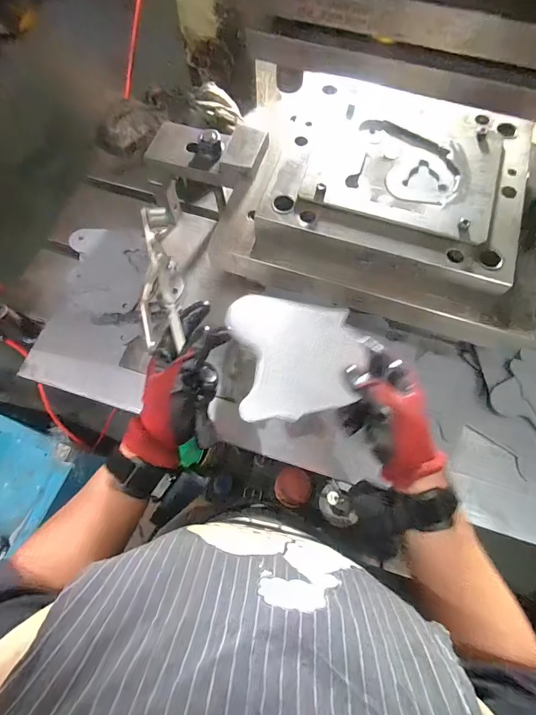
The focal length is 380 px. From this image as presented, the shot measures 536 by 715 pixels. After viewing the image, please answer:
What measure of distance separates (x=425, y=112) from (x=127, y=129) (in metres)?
0.56

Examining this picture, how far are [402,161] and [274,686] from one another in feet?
1.85

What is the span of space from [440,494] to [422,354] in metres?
0.32

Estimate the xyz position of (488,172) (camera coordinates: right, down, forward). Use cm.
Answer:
(28.6, -24.0, 49.1)

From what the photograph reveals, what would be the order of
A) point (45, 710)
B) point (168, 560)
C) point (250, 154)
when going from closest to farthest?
point (45, 710)
point (168, 560)
point (250, 154)

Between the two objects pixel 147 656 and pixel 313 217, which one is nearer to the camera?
pixel 147 656

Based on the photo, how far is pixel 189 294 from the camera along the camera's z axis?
64.7 centimetres

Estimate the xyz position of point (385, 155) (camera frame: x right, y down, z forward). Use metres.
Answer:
(0.159, -0.273, 0.512)

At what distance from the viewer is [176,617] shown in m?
0.23

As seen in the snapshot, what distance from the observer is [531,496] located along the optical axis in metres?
0.55

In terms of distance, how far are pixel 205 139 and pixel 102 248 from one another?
241mm

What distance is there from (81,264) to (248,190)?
30.7cm

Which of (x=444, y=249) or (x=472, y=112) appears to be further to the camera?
(x=472, y=112)

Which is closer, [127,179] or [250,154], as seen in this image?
[250,154]

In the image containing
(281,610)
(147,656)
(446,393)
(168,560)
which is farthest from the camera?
(446,393)

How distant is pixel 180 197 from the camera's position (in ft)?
2.38

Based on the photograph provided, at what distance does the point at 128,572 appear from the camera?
10.33 inches

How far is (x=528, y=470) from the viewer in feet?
1.83

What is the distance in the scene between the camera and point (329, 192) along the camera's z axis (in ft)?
1.59

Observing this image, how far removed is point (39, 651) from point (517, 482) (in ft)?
1.99

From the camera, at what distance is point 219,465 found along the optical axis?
615mm

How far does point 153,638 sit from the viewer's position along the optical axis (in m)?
0.22

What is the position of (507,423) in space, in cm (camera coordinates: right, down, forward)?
(36.3, 10.1, 57.2)
